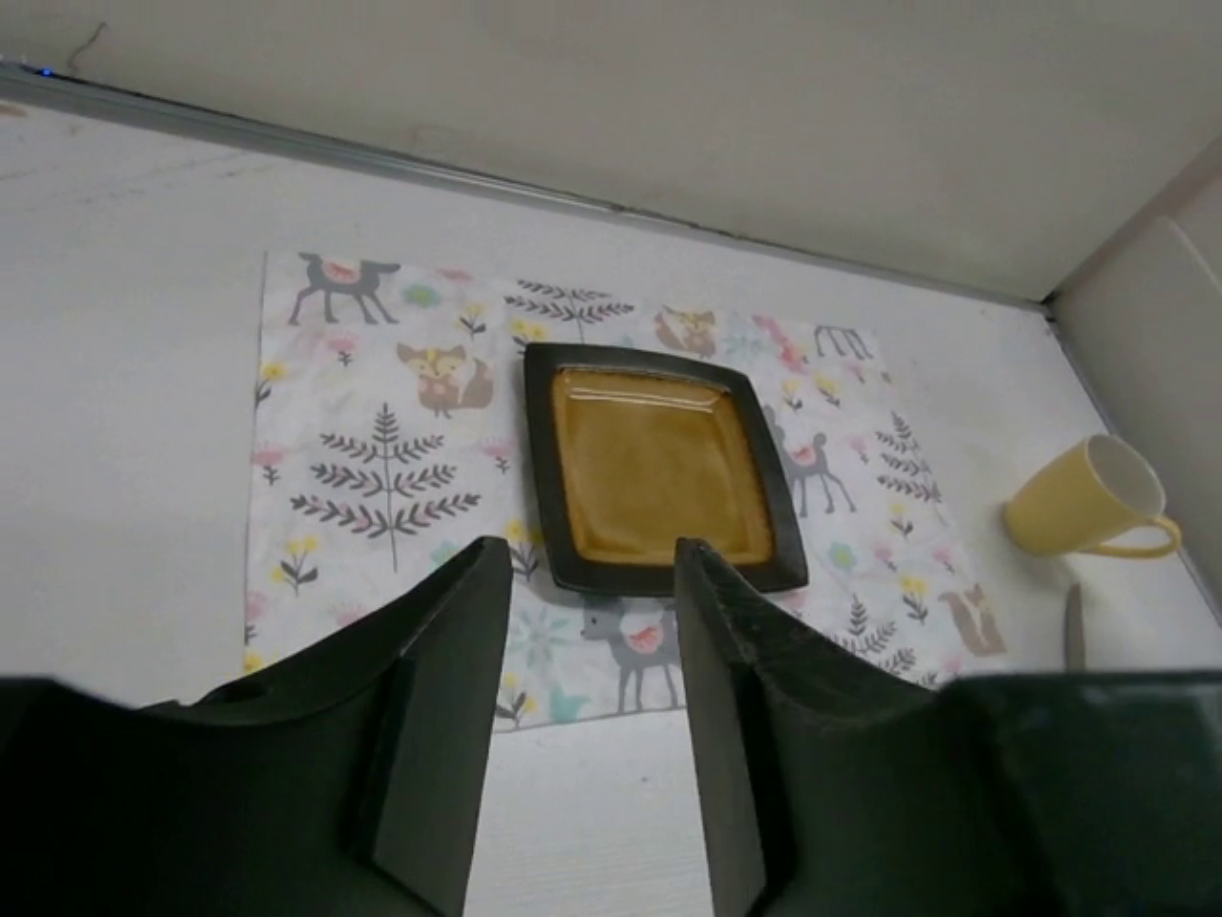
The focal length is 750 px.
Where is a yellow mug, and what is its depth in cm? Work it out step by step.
Location: (1096, 491)
Edge pixels: (1093, 436), (1093, 553)
Size in pixels = 553 − 436 = 117 px
Physical size ≈ 10.0 cm
Distance = focal length × physical size ÷ size in pixels = 750 × 10.0 ÷ 117 = 64.1 cm
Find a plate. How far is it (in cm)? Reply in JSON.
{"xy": [652, 444], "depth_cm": 55.7}
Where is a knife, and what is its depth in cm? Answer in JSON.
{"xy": [1075, 639], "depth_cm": 62.6}
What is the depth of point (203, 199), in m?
0.530
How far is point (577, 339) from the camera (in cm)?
58.8
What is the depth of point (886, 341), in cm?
75.7
